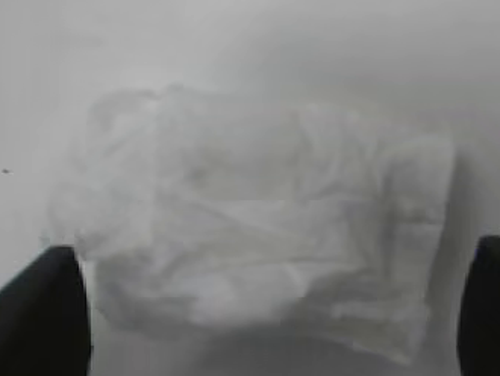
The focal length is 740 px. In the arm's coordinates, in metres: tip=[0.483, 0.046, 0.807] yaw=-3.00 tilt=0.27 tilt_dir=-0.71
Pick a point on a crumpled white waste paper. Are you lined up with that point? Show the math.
Crumpled white waste paper: pixel (259, 213)
Going straight down, the gripper lands at: (282, 288)
Gap right in the picture ≈ -0.005 m
Gap up in the picture ≈ 0.012 m
Picture right, in the arm's axes = (cos(yaw), sin(yaw)) = (cos(-3.00), sin(-3.00)) = (-0.990, -0.141)
Picture up, in the arm's axes = (-sin(yaw), cos(yaw)) = (0.141, -0.990)
Move = gap right · picture right + gap up · picture up = -0.005 · (-0.990, -0.141) + 0.012 · (0.141, -0.990) = (0.007, -0.011) m
New position = tip + move = (0.483, 0.046) + (0.007, -0.011) = (0.490, 0.035) m
Length of the move = √(0.007² + (-0.011)²) = 0.013 m
Lined up (within 0.02 m)? 0.013 < 0.02, so yes
